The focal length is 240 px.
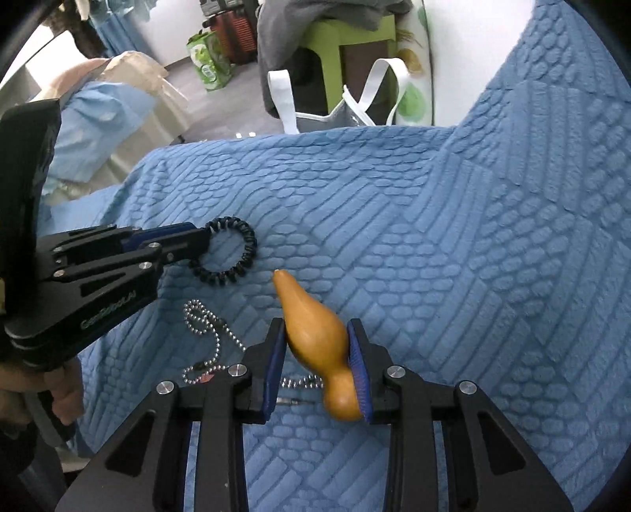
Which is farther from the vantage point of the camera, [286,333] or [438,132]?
[438,132]

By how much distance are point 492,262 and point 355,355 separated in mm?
94

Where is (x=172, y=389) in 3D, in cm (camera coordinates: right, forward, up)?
(-4.6, 6.1, -4.1)

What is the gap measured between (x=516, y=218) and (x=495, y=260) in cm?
2.7

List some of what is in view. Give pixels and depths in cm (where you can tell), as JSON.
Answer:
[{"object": "orange gourd pendant", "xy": [316, 335], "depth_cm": 10.3}, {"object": "black coil bracelet", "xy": [231, 250]}, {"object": "blue blanket", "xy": [454, 244], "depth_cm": 13.9}]

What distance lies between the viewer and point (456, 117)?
35.7 cm

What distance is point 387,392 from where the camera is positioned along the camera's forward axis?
0.230 ft

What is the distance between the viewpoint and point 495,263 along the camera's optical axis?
4.29 inches

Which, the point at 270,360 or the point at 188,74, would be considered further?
the point at 188,74

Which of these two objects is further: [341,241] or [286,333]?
[341,241]

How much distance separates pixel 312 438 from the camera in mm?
119

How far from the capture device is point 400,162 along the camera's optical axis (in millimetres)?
175

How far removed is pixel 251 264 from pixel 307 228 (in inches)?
1.78

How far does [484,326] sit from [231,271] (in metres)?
0.162

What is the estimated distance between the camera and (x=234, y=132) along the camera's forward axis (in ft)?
2.734

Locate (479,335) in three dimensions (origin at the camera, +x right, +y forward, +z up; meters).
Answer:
(0.096, 0.111, -0.042)

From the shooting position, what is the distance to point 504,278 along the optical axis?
0.334 feet

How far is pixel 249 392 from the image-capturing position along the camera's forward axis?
0.230ft
